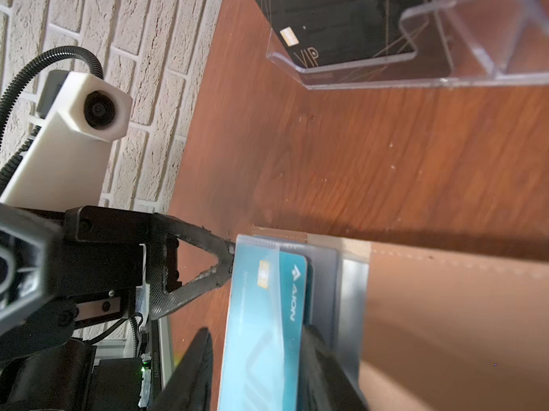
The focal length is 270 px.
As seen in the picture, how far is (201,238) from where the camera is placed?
0.166 meters

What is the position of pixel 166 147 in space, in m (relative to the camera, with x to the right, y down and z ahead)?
(-0.229, -0.116, 0.549)

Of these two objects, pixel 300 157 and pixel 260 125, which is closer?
pixel 300 157

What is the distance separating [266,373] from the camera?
4.37 inches

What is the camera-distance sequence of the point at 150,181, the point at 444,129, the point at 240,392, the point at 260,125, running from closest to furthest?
the point at 444,129, the point at 240,392, the point at 260,125, the point at 150,181

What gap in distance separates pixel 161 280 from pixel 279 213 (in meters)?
0.090

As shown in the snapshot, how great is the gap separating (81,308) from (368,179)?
0.170 metres

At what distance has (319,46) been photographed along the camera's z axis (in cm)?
12.0

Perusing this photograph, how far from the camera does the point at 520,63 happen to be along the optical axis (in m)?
0.072

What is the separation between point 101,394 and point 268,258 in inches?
12.46

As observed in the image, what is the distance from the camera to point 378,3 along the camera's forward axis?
0.084 metres

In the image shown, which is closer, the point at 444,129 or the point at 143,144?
the point at 444,129

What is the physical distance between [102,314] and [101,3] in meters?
0.498

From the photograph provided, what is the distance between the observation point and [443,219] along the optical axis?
84 millimetres

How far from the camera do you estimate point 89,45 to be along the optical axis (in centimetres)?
43.2

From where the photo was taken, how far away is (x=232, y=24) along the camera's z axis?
0.335m

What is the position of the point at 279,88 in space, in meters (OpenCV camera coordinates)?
(0.003, -0.080, 0.192)
